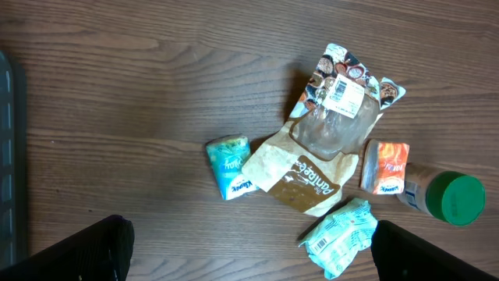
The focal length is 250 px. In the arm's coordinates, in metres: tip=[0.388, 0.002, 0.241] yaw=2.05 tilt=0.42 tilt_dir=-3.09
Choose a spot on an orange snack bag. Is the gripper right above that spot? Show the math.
Orange snack bag: at (385, 158)
Spot straight below the gripper: (216, 155)
Offset right in the image ≈ 0.232 m
Offset up in the image ≈ -0.007 m
Image right, in the arm's axes = (cos(yaw), sin(yaw)) = (cos(2.05), sin(2.05)) = (-0.461, 0.887)
Image up, in the arm's axes = (-sin(yaw), cos(yaw)) = (-0.887, -0.461)
Move = offset right × image right + offset up × image up = 0.232 × (-0.461, 0.887) + (-0.007) × (-0.887, -0.461) = (-0.101, 0.209) m
Goal = tip + move = (0.388, 0.002) + (-0.101, 0.209) = (0.287, 0.211) m
Distance to move = √((-0.101)² + 0.209²) = 0.232 m
Lined up (within 0.02 m)? 0.232 ≥ 0.02, so no
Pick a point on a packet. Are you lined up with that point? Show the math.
Packet: at (300, 166)
Spot straight below the gripper: (216, 155)
Offset right in the image ≈ 0.100 m
Offset up in the image ≈ -0.011 m
Image right, in the arm's axes = (cos(yaw), sin(yaw)) = (cos(2.05), sin(2.05)) = (-0.461, 0.887)
Image up, in the arm's axes = (-sin(yaw), cos(yaw)) = (-0.887, -0.461)
Move = offset right × image right + offset up × image up = 0.100 × (-0.461, 0.887) + (-0.011) × (-0.887, -0.461) = (-0.036, 0.094) m
Goal = tip + move = (0.388, 0.002) + (-0.036, 0.094) = (0.352, 0.096) m
Distance to move = √((-0.036)² + 0.094²) = 0.101 m
Lined up (within 0.02 m)? 0.101 ≥ 0.02, so no
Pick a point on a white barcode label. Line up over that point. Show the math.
White barcode label: at (341, 101)
Spot straight below the gripper: (216, 155)
Offset right in the image ≈ 0.143 m
Offset up in the image ≈ 0.067 m
Image right, in the arm's axes = (cos(yaw), sin(yaw)) = (cos(2.05), sin(2.05)) = (-0.461, 0.887)
Image up, in the arm's axes = (-sin(yaw), cos(yaw)) = (-0.887, -0.461)
Move = offset right × image right + offset up × image up = 0.143 × (-0.461, 0.887) + 0.067 × (-0.887, -0.461) = (-0.125, 0.096) m
Goal = tip + move = (0.388, 0.002) + (-0.125, 0.096) = (0.263, 0.098) m
Distance to move = √((-0.125)² + 0.096²) = 0.158 m
Lined up to begin with (within 0.02 m)? 0.158 ≥ 0.02, so no
